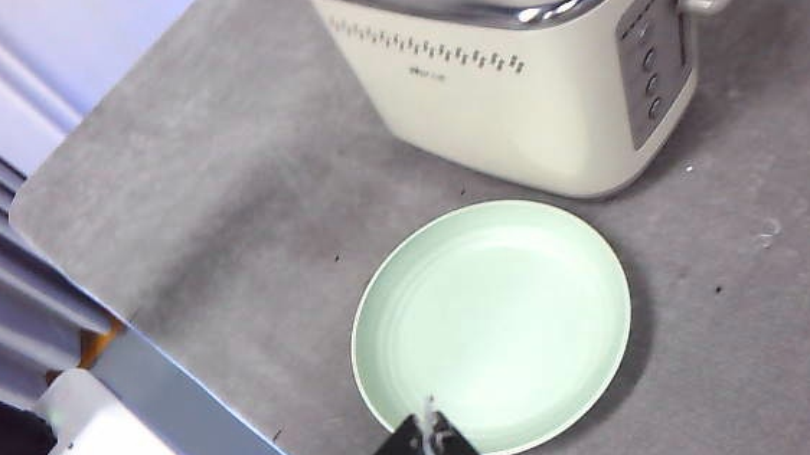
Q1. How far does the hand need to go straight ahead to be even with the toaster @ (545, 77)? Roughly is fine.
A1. It's 0.28 m.

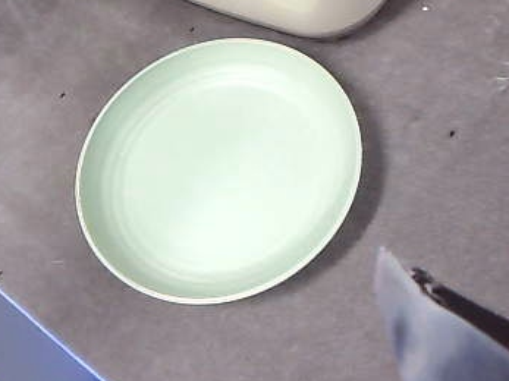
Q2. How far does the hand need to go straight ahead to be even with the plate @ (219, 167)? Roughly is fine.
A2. It's 0.31 m.

